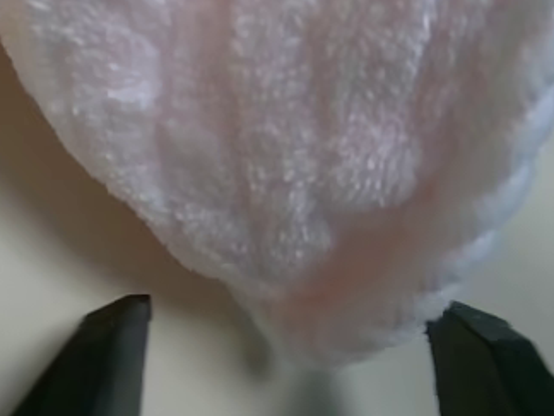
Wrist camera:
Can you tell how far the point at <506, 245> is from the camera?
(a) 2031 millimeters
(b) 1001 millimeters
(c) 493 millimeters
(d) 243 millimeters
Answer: (d)
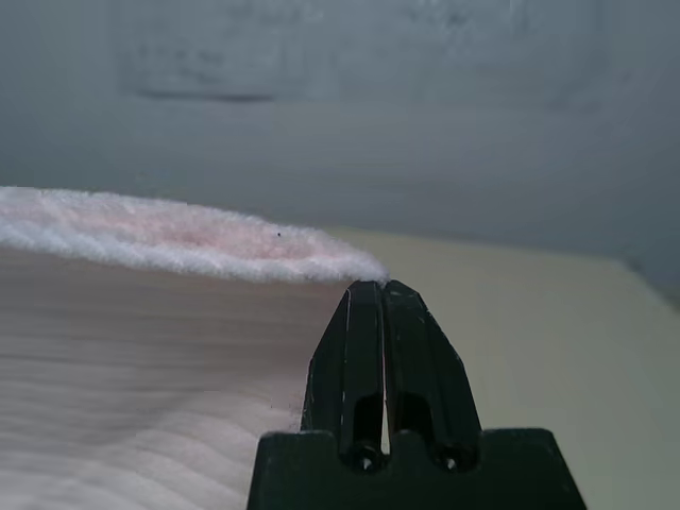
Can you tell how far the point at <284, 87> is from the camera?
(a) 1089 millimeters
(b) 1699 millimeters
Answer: (a)
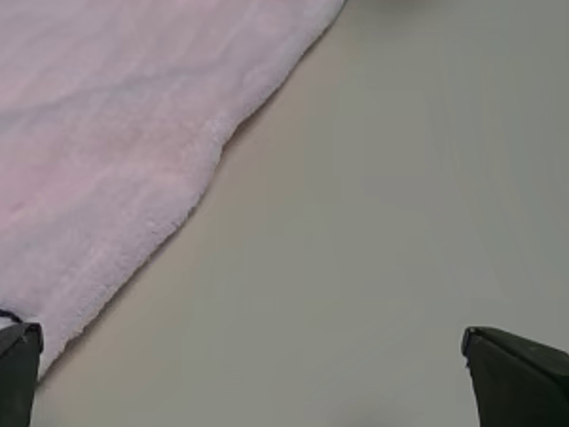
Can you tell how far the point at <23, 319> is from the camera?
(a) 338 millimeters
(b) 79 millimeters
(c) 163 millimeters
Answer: (c)
